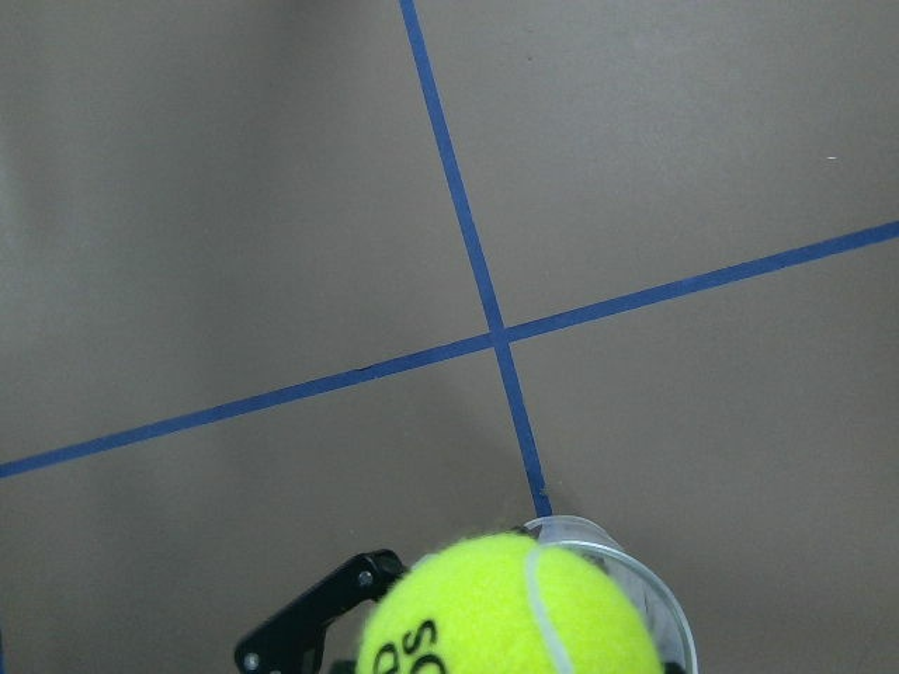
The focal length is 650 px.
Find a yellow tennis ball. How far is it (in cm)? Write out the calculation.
Location: (495, 604)
Edges: (379, 603), (631, 603)
Apparent size = 631 - 379 = 252 px
Actual size ≈ 5.7 cm
Distance = focal length · actual size / apparent size = 650 · 5.7 / 252 = 14.7 cm
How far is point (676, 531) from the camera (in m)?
0.40
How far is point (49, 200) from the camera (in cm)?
50.4
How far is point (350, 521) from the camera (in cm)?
43.1
